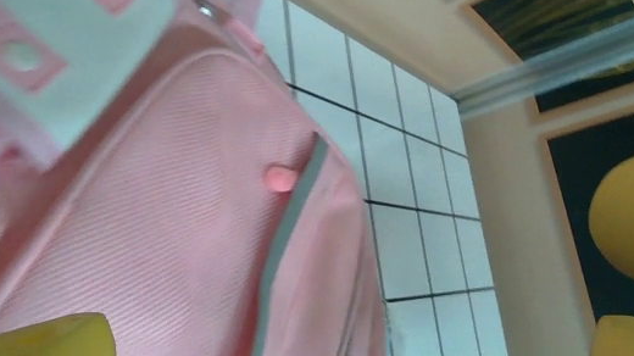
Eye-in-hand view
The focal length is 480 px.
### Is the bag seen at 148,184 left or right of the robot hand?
left

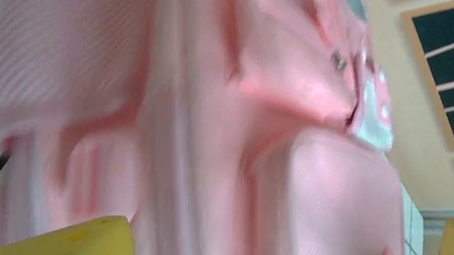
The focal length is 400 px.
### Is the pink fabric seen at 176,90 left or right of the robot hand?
left

